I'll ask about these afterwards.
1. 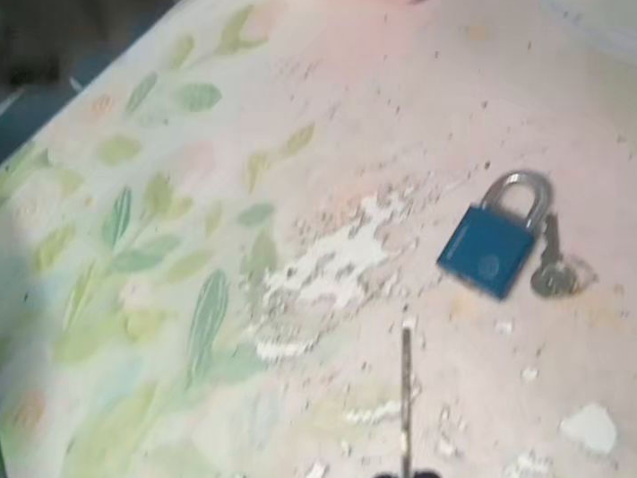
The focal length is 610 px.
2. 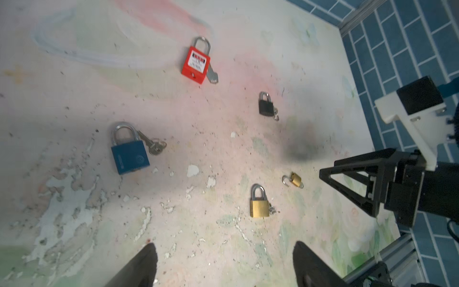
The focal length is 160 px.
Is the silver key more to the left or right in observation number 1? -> right
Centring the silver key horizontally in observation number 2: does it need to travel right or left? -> right
